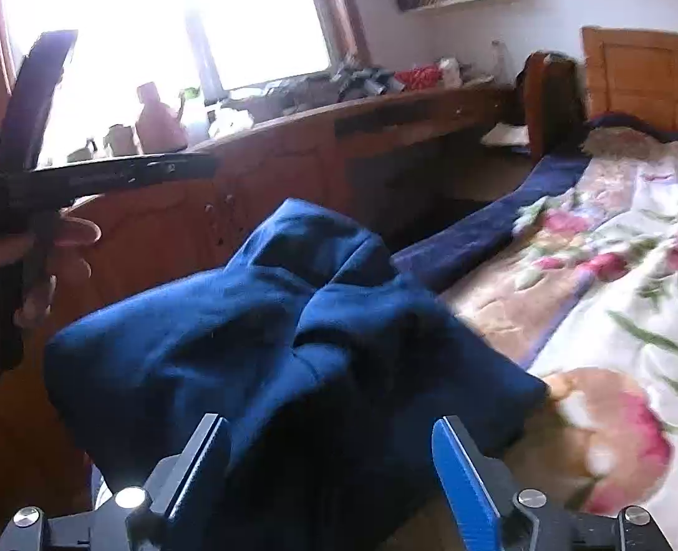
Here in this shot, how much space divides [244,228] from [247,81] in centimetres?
75.3

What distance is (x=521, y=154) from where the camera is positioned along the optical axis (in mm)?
1232

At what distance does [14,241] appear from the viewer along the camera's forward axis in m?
0.148

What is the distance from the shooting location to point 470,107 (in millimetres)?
1423

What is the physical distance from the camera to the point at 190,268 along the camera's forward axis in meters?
0.874

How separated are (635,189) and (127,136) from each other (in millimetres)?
1192

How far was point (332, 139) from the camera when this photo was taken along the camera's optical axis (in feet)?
3.444

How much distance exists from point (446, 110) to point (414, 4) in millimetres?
776

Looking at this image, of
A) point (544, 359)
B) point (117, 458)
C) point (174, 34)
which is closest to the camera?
point (117, 458)

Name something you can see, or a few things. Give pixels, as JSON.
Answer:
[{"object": "blue garment", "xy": [297, 373]}]

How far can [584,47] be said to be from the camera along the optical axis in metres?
1.217

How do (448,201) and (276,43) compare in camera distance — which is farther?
(276,43)

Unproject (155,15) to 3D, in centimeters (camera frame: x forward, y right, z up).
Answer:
(102.5, -62.8, 94.5)

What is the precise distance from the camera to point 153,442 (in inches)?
6.13

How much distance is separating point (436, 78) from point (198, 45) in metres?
0.977

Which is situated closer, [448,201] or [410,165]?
[448,201]

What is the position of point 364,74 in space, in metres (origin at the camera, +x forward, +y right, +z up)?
(1.334, 0.099, 0.769)

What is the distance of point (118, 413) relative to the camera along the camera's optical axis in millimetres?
156
